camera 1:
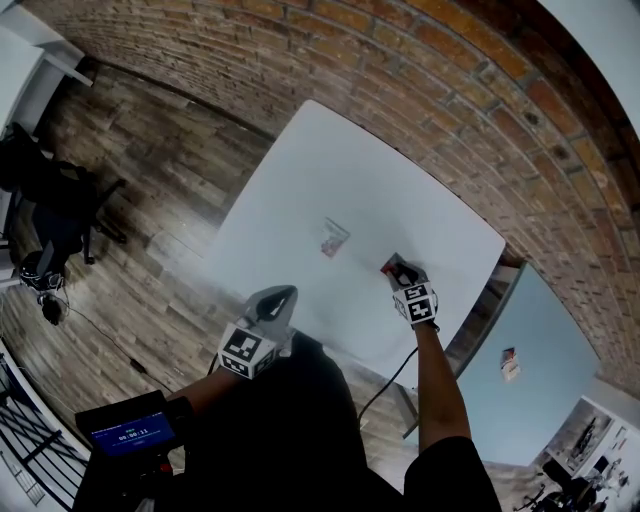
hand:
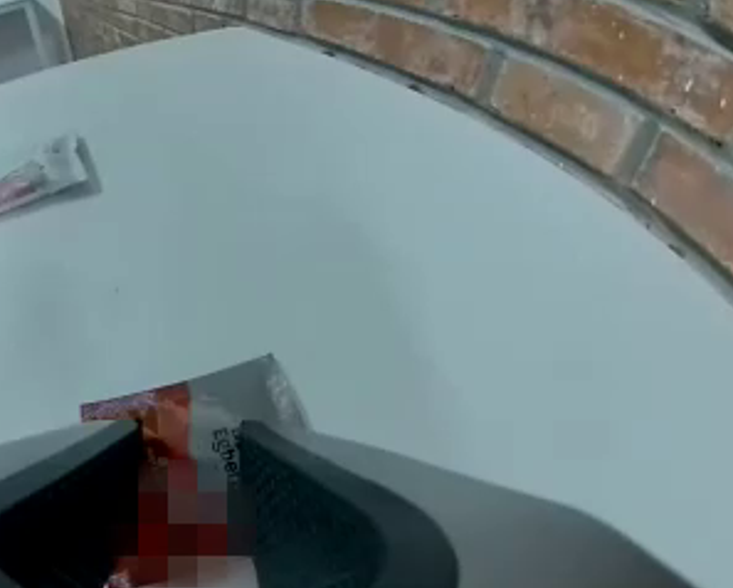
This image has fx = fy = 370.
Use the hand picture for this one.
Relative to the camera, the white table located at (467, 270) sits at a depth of 17.8 centimetres.
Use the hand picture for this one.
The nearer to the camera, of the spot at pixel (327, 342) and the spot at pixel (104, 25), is the spot at pixel (327, 342).
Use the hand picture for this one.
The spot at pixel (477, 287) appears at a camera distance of 17.2 centimetres.
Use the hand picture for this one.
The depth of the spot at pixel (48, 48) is 151.9 centimetres.
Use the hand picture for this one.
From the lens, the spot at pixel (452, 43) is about 27.9 centimetres away.
